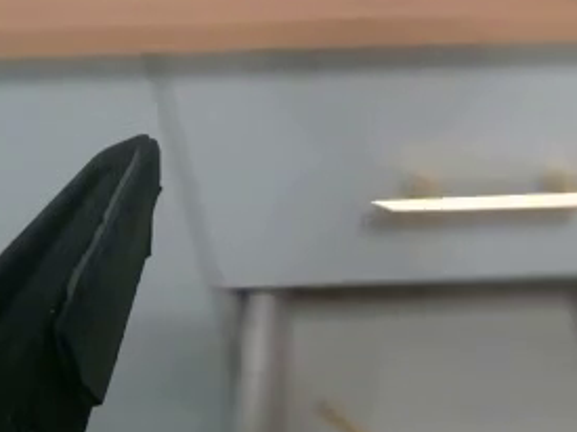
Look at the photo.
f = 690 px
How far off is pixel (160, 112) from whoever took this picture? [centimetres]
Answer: Looks like 40.7 centimetres.
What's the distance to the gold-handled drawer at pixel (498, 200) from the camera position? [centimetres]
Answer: Roughly 42.4 centimetres.
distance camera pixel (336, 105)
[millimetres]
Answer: 396 millimetres, roughly.
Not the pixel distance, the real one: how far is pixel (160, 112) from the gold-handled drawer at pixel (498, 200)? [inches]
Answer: 8.4 inches
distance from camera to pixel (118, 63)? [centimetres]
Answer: It's roughly 38.2 centimetres from the lens.
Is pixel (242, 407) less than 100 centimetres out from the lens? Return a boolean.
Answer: True
